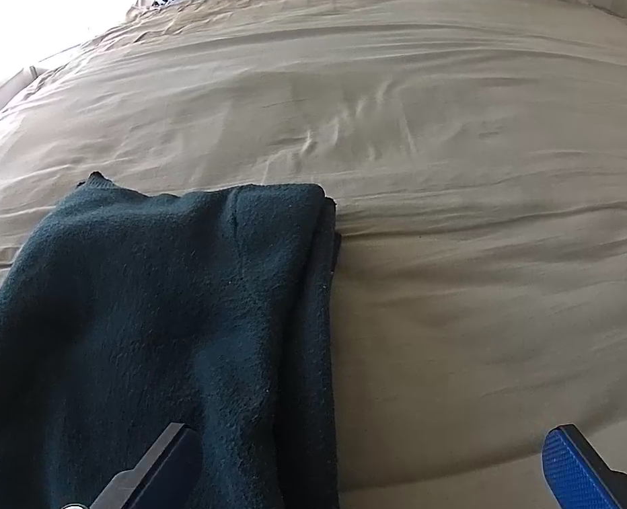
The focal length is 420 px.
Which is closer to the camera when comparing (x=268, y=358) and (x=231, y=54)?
(x=268, y=358)

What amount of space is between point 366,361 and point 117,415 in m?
0.13

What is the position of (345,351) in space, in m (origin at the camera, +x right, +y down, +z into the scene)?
(0.016, 0.051, 0.214)

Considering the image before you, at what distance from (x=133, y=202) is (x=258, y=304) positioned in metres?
0.15

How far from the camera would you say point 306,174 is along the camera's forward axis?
0.34 metres

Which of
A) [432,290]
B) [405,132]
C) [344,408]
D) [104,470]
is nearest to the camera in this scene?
[104,470]

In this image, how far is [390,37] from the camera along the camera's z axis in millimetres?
609

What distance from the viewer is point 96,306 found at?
0.675 ft

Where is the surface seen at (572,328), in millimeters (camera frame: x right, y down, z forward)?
(151, 40, 206)

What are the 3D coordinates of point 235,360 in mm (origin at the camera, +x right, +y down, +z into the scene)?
(-35, 45, 173)

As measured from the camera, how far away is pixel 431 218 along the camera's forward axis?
28.3cm

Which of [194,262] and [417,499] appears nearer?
[417,499]

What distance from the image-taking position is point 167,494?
0.286 ft

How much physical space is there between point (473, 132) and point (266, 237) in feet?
0.83

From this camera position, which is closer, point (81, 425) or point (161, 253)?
point (81, 425)

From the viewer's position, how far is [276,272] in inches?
8.24

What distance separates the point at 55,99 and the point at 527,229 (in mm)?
794

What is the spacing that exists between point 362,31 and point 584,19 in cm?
72.6

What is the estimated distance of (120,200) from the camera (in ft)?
0.94

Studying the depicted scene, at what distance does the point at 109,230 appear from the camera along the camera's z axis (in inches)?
9.29

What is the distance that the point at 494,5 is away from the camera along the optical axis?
861 mm

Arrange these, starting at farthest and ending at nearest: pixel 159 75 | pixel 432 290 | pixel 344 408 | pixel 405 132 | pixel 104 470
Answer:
pixel 159 75 > pixel 405 132 > pixel 432 290 > pixel 344 408 > pixel 104 470

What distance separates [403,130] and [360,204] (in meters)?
0.13
